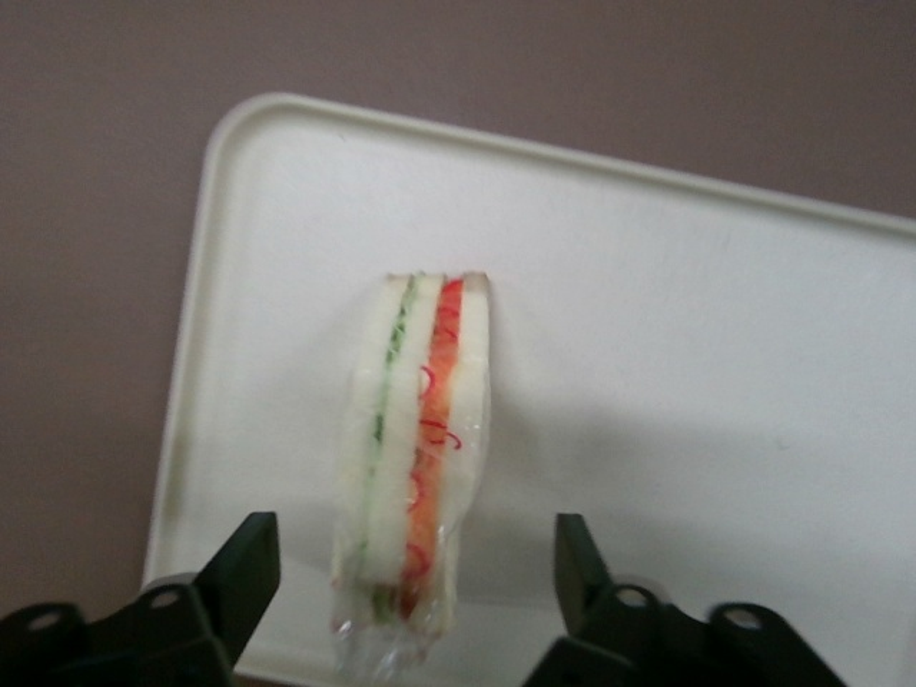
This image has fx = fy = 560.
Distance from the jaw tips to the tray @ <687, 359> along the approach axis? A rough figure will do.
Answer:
About 0.09 m.
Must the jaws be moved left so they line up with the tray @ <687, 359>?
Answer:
Nope
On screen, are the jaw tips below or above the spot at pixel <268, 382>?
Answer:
Below.
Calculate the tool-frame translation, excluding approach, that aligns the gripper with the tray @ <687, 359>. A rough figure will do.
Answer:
Right: 0.12 m, up: 0.03 m.
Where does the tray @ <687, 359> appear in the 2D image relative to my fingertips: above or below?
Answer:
Above.
